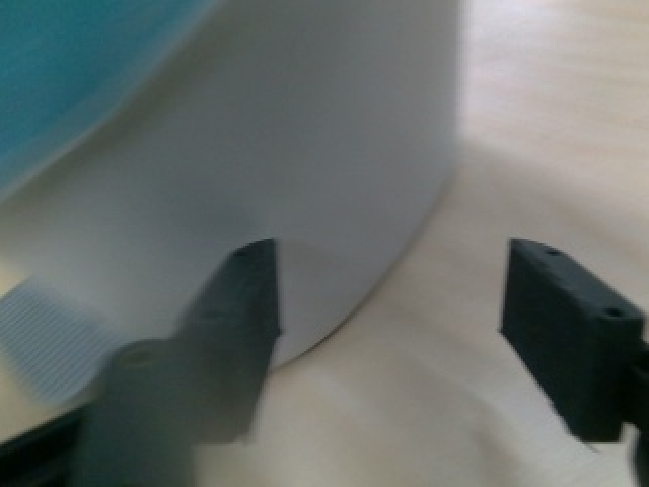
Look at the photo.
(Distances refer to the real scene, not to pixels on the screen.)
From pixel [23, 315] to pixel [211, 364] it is 190 mm.
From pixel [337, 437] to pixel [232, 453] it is 37 mm.
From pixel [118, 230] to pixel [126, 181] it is 11 mm.
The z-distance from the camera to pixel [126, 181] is 83 mm.
